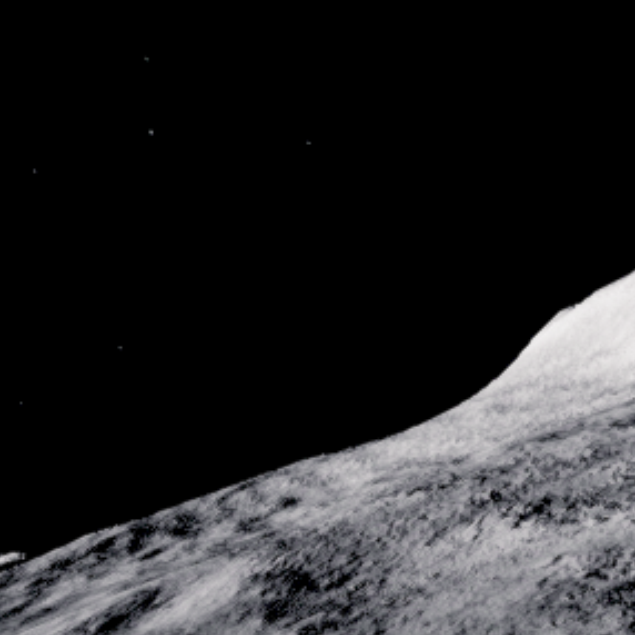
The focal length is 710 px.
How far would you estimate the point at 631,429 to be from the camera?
73898 mm

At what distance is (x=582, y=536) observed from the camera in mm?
39250

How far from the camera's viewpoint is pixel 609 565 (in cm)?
3081

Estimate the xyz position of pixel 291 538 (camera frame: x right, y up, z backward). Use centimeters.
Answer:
(-293, -2516, -7578)

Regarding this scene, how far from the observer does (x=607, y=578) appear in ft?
92.9

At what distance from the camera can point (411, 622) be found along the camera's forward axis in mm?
29420

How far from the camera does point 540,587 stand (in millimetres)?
29922

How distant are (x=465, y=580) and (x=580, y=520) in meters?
10.7

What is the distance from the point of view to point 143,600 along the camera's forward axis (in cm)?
6606

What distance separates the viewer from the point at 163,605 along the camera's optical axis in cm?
6104

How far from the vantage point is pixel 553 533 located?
1668 inches

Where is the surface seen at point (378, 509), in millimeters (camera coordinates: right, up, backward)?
(6518, -21948, -76984)

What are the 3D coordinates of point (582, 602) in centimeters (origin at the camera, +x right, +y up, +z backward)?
(940, -1047, -2518)
